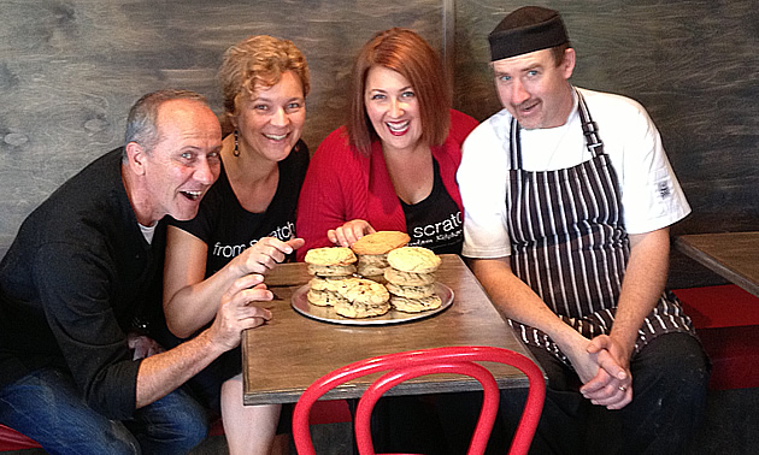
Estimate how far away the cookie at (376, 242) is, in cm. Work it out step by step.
Edge pixels: (352, 243), (408, 243)
Real size ≈ 15.2 cm
Size in the image = 408 - 352 = 56 px
Focal length ≈ 820 px
Distance = focal length × real size / size in the image = 820 × 15.2 / 56 = 222.6 cm
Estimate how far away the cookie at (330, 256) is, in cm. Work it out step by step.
Edge pixels: (304, 259), (356, 257)
Real size ≈ 13.4 cm
Size in the image = √((356 - 304)² + (259 - 257)²) = 52 px
Distance = focal length × real size / size in the image = 820 × 13.4 / 52 = 211.3 cm
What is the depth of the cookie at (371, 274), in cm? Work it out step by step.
Edge pixels: (357, 271), (384, 276)
Real size ≈ 7.5 cm
Size in the image = √((384 - 357)² + (276 - 271)²) = 27 px
Distance = focal length × real size / size in the image = 820 × 7.5 / 27 = 227.8 cm
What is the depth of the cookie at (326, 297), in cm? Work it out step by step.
Edge pixels: (306, 296), (342, 299)
Real size ≈ 9.1 cm
Size in the image = √((342 - 306)² + (299 - 296)²) = 36 px
Distance = focal length × real size / size in the image = 820 × 9.1 / 36 = 207.3 cm
